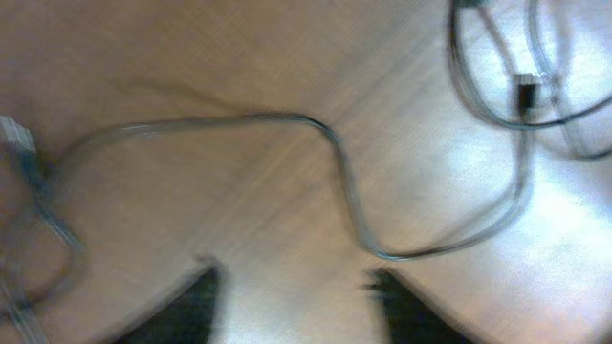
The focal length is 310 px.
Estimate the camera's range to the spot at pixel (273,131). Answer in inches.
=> Looks like 7.2 in.
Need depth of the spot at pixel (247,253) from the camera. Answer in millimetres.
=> It's roughly 200 mm from the lens.
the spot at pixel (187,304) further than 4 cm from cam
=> Yes
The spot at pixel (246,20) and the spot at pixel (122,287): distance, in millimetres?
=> It comes to 175 mm.
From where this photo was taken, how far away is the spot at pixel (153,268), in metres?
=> Roughly 0.192 m from the viewpoint.
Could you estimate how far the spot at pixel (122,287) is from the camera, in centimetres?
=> Maybe 19.1 cm.
